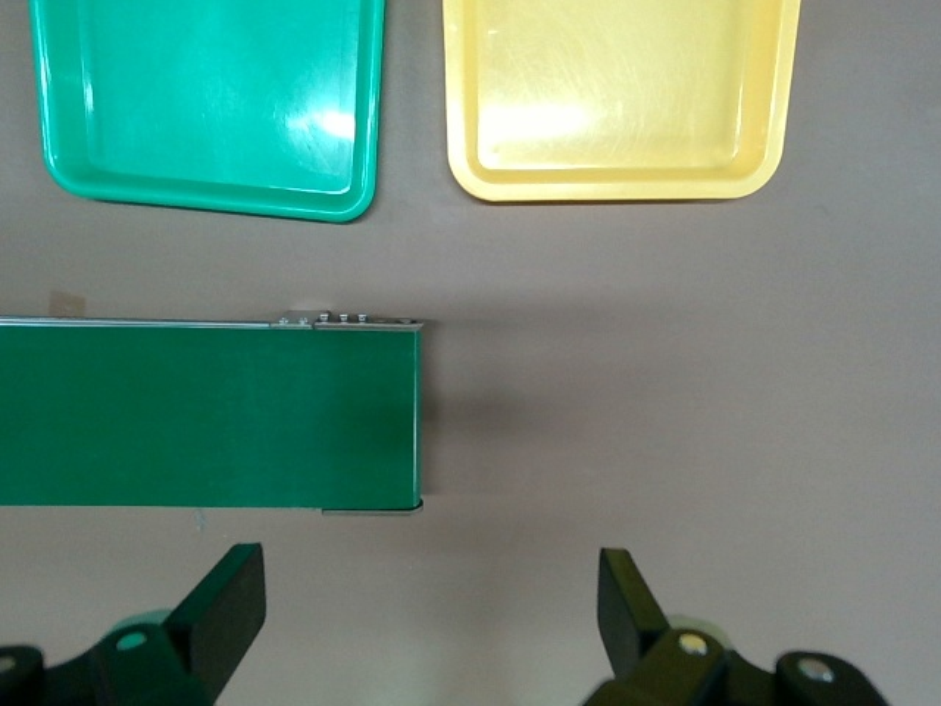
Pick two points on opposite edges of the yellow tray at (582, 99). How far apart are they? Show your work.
True size: about 26.6 cm
Edges: (447, 100), (787, 100)
Size in pixels = 787 - 447 = 340 px
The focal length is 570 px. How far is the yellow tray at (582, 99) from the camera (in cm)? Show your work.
Distance from the camera = focal length * true size / size in pixels = 570 * 26.6 / 340 = 44.6 cm
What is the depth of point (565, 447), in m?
0.53
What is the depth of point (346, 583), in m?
0.56
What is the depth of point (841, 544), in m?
0.57
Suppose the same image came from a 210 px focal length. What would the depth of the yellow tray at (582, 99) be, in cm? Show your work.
Distance from the camera = focal length * true size / size in pixels = 210 * 26.6 / 340 = 16.4 cm
